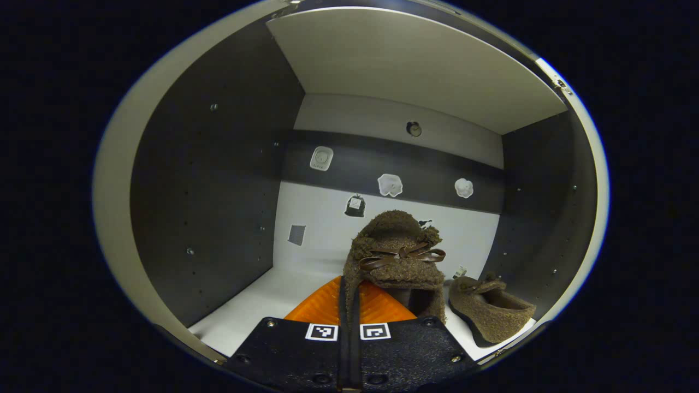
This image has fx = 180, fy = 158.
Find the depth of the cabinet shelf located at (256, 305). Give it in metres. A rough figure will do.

about 0.19 m

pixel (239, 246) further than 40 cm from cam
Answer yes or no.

no

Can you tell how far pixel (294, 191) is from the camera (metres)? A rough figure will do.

about 0.32 m

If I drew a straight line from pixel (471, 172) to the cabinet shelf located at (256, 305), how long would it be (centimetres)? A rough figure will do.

about 47 cm

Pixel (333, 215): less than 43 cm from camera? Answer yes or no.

yes

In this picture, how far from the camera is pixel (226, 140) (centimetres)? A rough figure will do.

about 15 cm

